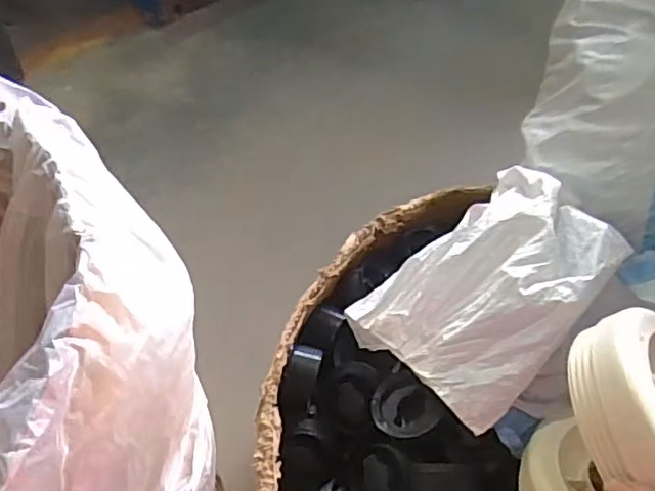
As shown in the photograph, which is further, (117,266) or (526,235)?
(526,235)

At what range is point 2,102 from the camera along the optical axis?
19.31 inches

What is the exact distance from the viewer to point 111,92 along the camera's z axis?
1.42m

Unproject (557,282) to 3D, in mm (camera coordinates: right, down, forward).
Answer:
(186, 30, 508)

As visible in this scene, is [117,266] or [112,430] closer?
[112,430]

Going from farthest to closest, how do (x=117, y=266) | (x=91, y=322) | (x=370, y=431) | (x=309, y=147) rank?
(x=309, y=147) > (x=370, y=431) > (x=117, y=266) > (x=91, y=322)

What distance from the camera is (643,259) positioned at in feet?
1.86

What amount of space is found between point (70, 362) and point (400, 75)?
3.899 ft

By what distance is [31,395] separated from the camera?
303mm

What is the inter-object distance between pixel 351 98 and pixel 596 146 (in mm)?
775

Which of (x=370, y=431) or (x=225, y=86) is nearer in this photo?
(x=370, y=431)

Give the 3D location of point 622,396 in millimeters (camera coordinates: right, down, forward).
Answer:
(173, 88, 363)

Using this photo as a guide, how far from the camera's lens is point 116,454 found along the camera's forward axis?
36.2cm

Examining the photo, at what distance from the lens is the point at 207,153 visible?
1316mm

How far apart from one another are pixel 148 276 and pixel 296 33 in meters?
1.58

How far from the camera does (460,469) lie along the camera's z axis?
1.711 feet

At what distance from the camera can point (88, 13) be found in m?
1.80

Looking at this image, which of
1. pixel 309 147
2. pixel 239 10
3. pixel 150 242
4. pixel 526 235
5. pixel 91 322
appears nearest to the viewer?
pixel 91 322

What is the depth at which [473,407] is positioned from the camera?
500mm

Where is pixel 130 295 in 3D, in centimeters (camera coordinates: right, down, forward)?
(-11.6, 3.0, 37.5)

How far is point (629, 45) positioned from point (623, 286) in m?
0.26

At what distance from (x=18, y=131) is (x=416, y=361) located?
353 mm

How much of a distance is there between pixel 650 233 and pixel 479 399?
0.24 meters
